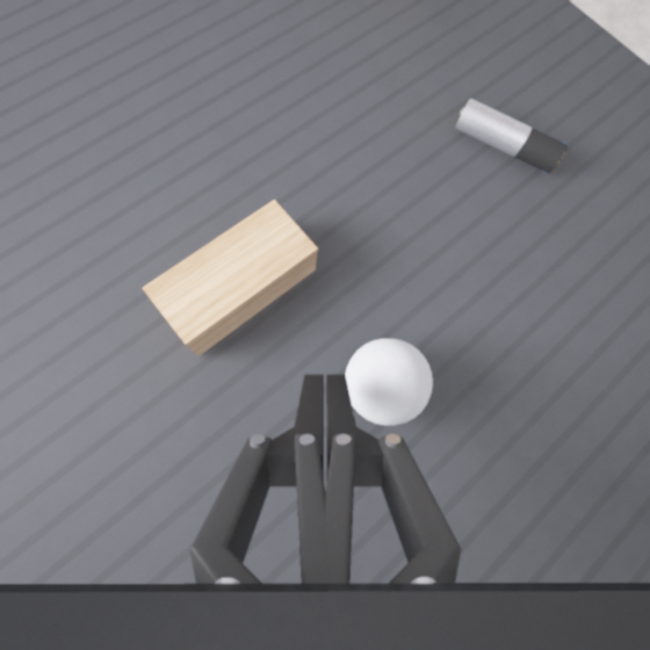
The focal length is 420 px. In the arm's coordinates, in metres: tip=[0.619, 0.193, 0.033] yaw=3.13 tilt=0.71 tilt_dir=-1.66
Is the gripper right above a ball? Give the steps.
Ball: pixel (389, 381)
Going straight down, the gripper lands at: (319, 400)
Error right in the picture ≈ 0.028 m
Error up in the picture ≈ 0.003 m
Picture right, in the arm's axes = (cos(yaw), sin(yaw)) = (cos(3.13), sin(3.13)) = (-1.000, 0.012)
Picture up, in the arm's axes = (-sin(yaw), cos(yaw)) = (-0.012, -1.000)
Move = error right × picture right + error up × picture up = 0.028 × (-1.000, 0.012) + 0.003 × (-0.012, -1.000) = (-0.028, -0.003) m
Target = tip + move = (0.619, 0.193) + (-0.028, -0.003) = (0.591, 0.190) m
Distance to move = √((-0.028)² + (-0.003)²) = 0.028 m
Lined up (within 0.02 m)? 0.028 ≥ 0.02, so no
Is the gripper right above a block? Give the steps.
Block: pixel (233, 277)
Going straight down, the gripper lands at: (319, 400)
Error right in the picture ≈ -0.043 m
Error up in the picture ≈ 0.056 m
Picture right, in the arm's axes = (cos(yaw), sin(yaw)) = (cos(3.13), sin(3.13)) = (-1.000, 0.012)
Picture up, in the arm's axes = (-sin(yaw), cos(yaw)) = (-0.012, -1.000)
Move = error right × picture right + error up × picture up = -0.043 × (-1.000, 0.012) + 0.056 × (-0.012, -1.000) = (0.042, -0.057) m
Target = tip + move = (0.619, 0.193) + (0.042, -0.057) = (0.661, 0.136) m
Distance to move = √(0.042² + (-0.057)²) = 0.071 m
Lined up (within 0.02 m)? 0.071 ≥ 0.02, so no
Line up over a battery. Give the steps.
Battery: pixel (511, 136)
Going straight down, the gripper lands at: (319, 400)
Error right in the picture ≈ 0.114 m
Error up in the picture ≈ 0.155 m
Picture right, in the arm's axes = (cos(yaw), sin(yaw)) = (cos(3.13), sin(3.13)) = (-1.000, 0.012)
Picture up, in the arm's axes = (-sin(yaw), cos(yaw)) = (-0.012, -1.000)
Move = error right × picture right + error up × picture up = 0.114 × (-1.000, 0.012) + 0.155 × (-0.012, -1.000) = (-0.116, -0.154) m
Target = tip + move = (0.619, 0.193) + (-0.116, -0.154) = (0.503, 0.039) m
Distance to move = √((-0.116)² + (-0.154)²) = 0.193 m
Lined up before moving (within 0.02 m)? 0.193 ≥ 0.02, so no
